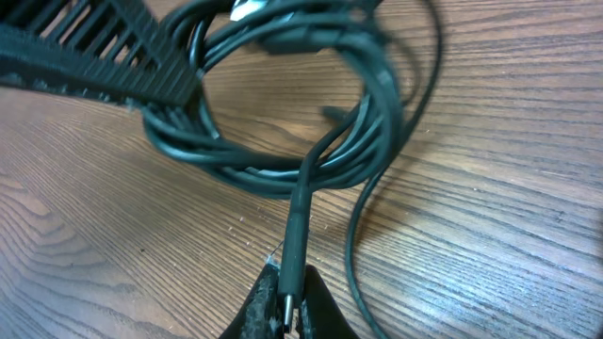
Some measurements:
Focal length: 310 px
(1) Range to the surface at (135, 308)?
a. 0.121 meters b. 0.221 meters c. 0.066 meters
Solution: b
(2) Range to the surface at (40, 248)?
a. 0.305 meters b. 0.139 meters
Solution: a
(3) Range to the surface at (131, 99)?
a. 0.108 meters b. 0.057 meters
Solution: a
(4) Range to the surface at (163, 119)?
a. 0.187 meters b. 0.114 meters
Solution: b
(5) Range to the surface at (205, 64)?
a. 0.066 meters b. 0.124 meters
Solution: b
